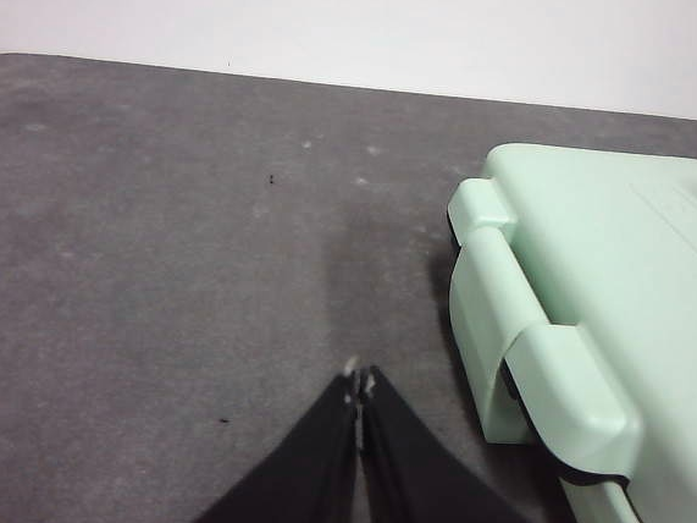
(1) please estimate depth for the surface at 346,323
Solution: 32.0 cm
(2) Quick one: depth of the surface at 546,77?
Solution: 69.2 cm
(3) Which of the surface at 427,185 and the surface at 232,218 is at the front, depth-wise?
Solution: the surface at 232,218
(4) Between the surface at 413,387 and the surface at 636,102, which is at greater depth?
Solution: the surface at 636,102
(5) Depth estimate for the surface at 475,34, please.
Solution: 65.9 cm
(6) How far is it from the surface at 232,218 over to the surface at 546,77?
Solution: 48.6 cm
